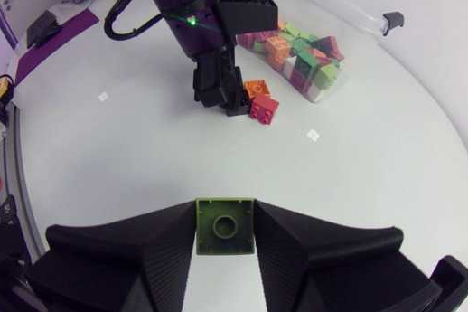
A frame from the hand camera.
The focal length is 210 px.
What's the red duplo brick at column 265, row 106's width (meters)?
Approx. 0.030 meters.
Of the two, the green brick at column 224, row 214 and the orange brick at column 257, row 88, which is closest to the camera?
The green brick.
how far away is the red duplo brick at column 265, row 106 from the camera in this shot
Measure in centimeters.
Approx. 25.6 centimeters.
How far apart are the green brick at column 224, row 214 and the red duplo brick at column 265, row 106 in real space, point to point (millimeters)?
Approx. 182 millimeters.
